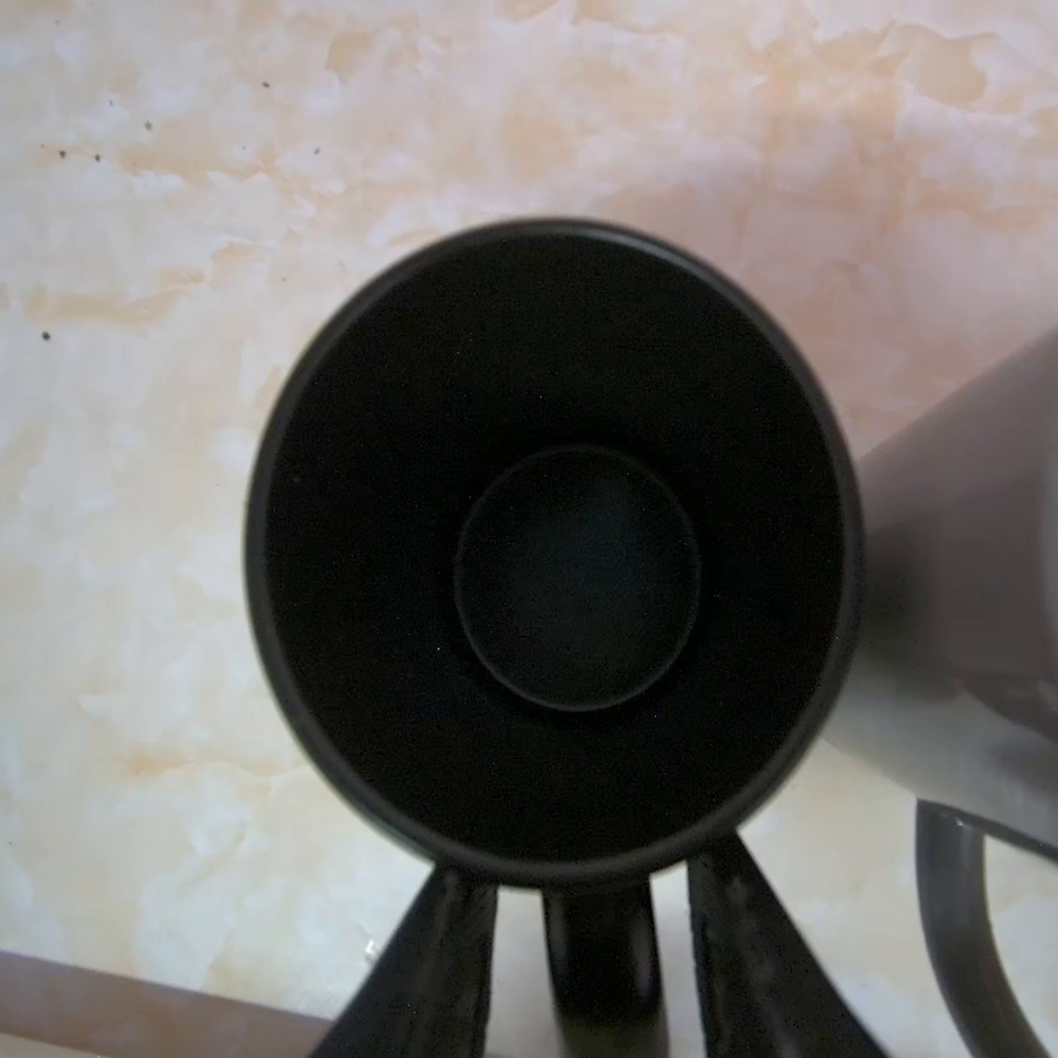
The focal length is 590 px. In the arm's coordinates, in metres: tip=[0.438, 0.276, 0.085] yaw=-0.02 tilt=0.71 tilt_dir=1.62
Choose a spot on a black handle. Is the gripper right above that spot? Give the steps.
Black handle: at (599, 927)
Spot straight below the gripper: (581, 841)
Gap right in the picture ≈ 0.002 m
Gap up in the picture ≈ -0.009 m
Picture right, in the arm's axes = (cos(yaw), sin(yaw)) = (cos(-0.02), sin(-0.02)) = (1.000, -0.020)
Picture up, in the arm's axes = (-sin(yaw), cos(yaw)) = (0.020, 1.000)
Move = gap right * picture right + gap up * picture up = 0.002 * (1.000, -0.020) + (-0.009) * (0.020, 1.000) = (0.002, -0.009) m
New position = tip + move = (0.438, 0.276) + (0.002, -0.009) = (0.440, 0.267) m
Distance to move = sqrt(0.002^2 + (-0.009)^2) = 0.009 m
Lined up (within 0.02 m)? 0.009 < 0.02, so yes
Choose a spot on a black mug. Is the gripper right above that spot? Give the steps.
Black mug: at (552, 534)
Spot straight below the gripper: (581, 841)
Gap right in the picture ≈ -0.012 m
Gap up in the picture ≈ 0.057 m
Picture right, in the arm's axes = (cos(yaw), sin(yaw)) = (cos(-0.02), sin(-0.02)) = (1.000, -0.020)
Picture up, in the arm's axes = (-sin(yaw), cos(yaw)) = (0.020, 1.000)
Move = gap right * picture right + gap up * picture up = -0.012 * (1.000, -0.020) + 0.057 * (0.020, 1.000) = (-0.011, 0.057) m
New position = tip + move = (0.438, 0.276) + (-0.011, 0.057) = (0.427, 0.333) m
Distance to move = sqrt((-0.011)^2 + 0.057^2) = 0.058 m
Lined up (within 0.02 m)? 0.058 >= 0.02, so no
